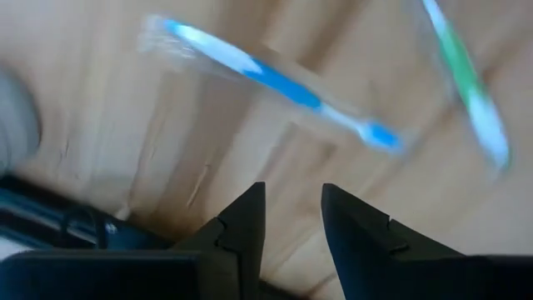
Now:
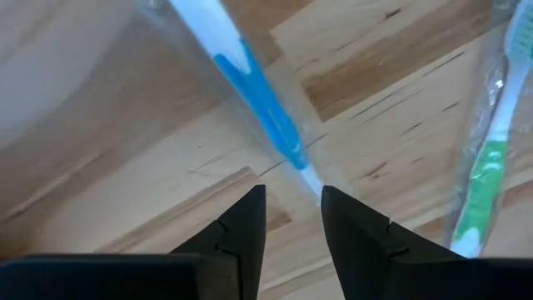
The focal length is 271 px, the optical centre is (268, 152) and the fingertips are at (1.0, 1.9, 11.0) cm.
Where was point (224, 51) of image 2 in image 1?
[243, 66]
